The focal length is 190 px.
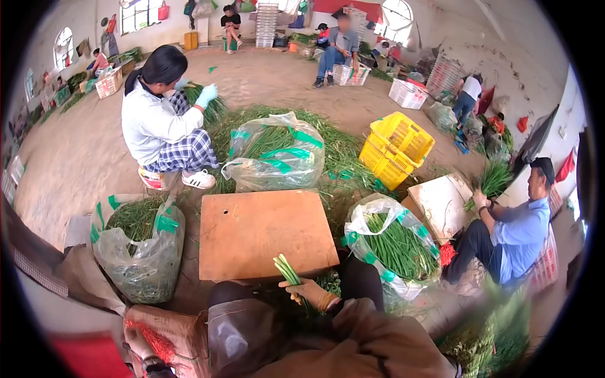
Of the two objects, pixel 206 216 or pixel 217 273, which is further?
pixel 206 216

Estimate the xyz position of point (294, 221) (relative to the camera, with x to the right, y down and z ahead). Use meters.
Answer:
(-0.012, 0.173, 0.767)

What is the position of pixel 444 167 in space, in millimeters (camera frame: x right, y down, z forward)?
(1827, -127, 1907)

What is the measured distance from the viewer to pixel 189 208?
1.030m

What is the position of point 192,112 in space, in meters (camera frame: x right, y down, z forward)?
(-0.511, -0.318, 0.799)

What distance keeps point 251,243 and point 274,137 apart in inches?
24.26

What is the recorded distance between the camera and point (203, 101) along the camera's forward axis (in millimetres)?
841

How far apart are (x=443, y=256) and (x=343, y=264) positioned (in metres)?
0.630

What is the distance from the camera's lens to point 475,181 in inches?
67.44

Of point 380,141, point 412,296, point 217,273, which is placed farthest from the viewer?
point 380,141

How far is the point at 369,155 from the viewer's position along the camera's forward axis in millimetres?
1396

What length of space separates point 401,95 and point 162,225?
11.877 feet

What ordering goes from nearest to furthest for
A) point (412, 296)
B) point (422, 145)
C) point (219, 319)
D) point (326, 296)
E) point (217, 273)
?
point (219, 319)
point (326, 296)
point (217, 273)
point (412, 296)
point (422, 145)

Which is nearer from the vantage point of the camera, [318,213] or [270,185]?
[318,213]

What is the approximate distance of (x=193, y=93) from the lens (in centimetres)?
104.2

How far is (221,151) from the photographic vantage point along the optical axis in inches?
52.20

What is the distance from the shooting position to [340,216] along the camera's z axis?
3.794 ft

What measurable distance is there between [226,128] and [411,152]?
1.787 metres

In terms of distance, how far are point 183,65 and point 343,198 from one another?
122.3 centimetres

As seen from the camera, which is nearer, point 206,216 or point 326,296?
point 326,296

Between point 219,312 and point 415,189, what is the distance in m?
1.120

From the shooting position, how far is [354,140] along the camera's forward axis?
5.708ft

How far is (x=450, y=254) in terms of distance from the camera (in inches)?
30.08
